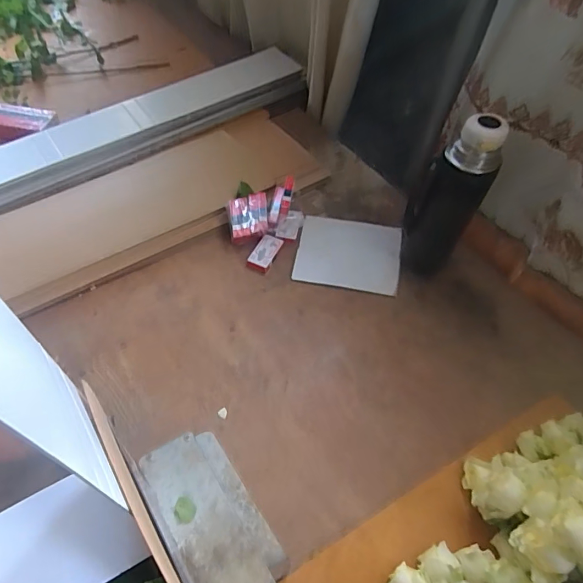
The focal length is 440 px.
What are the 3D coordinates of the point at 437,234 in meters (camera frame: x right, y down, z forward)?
(0.216, -0.080, 0.712)

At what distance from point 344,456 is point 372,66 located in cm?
73.8

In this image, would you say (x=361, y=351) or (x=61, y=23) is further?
(x=61, y=23)

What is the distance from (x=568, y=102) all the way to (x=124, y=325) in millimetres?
673

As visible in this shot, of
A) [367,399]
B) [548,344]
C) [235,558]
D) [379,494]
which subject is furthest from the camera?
[548,344]

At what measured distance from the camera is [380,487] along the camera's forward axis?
1.779 feet

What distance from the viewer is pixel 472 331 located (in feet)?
2.32

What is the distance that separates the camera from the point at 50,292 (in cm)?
67.2

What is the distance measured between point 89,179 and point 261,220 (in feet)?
1.17

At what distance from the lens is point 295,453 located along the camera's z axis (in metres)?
0.56

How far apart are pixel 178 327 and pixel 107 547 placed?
340 millimetres

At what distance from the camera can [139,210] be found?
2.761ft

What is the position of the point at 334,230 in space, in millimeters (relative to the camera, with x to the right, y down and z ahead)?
(70, -100, 801)

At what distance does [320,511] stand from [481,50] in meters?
0.69

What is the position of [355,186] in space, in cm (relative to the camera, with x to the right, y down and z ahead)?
(11.6, -19.3, 89.1)

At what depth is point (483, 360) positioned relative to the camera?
2.220 ft

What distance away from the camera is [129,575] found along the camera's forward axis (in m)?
0.39

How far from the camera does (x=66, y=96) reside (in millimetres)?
998

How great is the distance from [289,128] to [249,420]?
0.70m

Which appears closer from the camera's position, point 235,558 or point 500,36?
point 235,558

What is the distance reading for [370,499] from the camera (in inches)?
21.01

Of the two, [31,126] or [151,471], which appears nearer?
[151,471]

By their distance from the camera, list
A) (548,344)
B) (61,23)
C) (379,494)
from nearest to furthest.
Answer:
1. (379,494)
2. (548,344)
3. (61,23)
